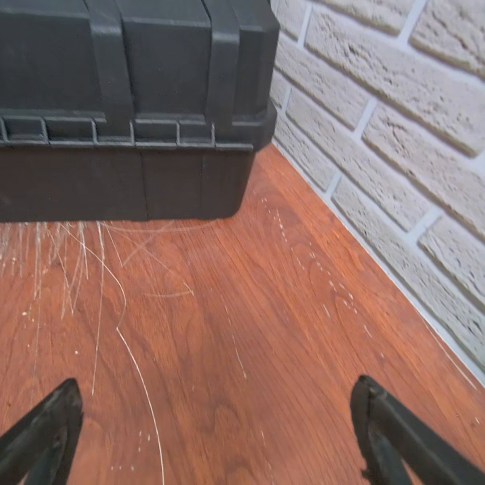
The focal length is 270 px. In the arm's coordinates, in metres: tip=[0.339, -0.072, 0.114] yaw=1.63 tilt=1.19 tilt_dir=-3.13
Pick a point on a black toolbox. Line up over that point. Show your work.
Black toolbox: at (23, 110)
Spot straight below the gripper: (203, 441)
Gap right in the picture ≈ -0.131 m
Gap up in the picture ≈ 0.151 m
Picture right, in the arm's axes = (cos(yaw), sin(yaw)) = (cos(1.63), sin(1.63)) = (-0.059, 0.998)
Picture up, in the arm's axes = (-sin(yaw), cos(yaw)) = (-0.998, -0.059)
Move = gap right × picture right + gap up × picture up = -0.131 × (-0.059, 0.998) + 0.151 × (-0.998, -0.059) = (-0.143, -0.140) m
Goal = tip + move = (0.339, -0.072) + (-0.143, -0.140) = (0.196, -0.212) m
Distance to move = √((-0.143)² + (-0.140)²) = 0.200 m
Lined up to begin with (within 0.02 m)? 0.200 ≥ 0.02, so no
